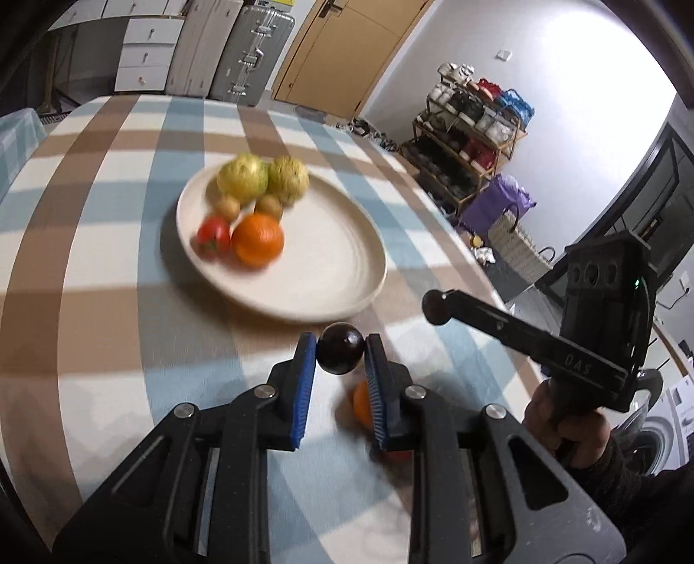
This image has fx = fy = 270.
Input: How long would a straight line from point (x=514, y=154) to point (x=368, y=89) be?
1. 1.6 metres 2. 1.1 metres
Output: 1. 1.6 metres
Input: Range to point (x=152, y=218)?
1. 0.2 metres 2. 0.1 metres
Output: 1. 0.2 metres
Input: Compute the depth of point (x=368, y=89) in camera coordinates.
1. 2.2 metres 2. 1.4 metres
Output: 1. 2.2 metres
Input: Guess how far point (x=514, y=154) is from the lens.
1. 1.4 metres 2. 1.9 metres 3. 3.9 metres 4. 2.7 metres
Output: 1. 1.4 metres
Input: I need to know which of point (x=224, y=372) and point (x=514, y=145) is farther from the camera.
1. point (x=224, y=372) 2. point (x=514, y=145)
Output: 2. point (x=514, y=145)
Input: How far does point (x=476, y=210) sit from point (x=152, y=218)?
1. 1.5 metres 2. 3.1 metres 3. 0.4 metres 4. 0.8 metres
Output: 1. 1.5 metres
Input: How far into the scene is point (x=476, y=210), counting from the camera?
1. 1.4 metres 2. 2.1 metres
Output: 1. 1.4 metres
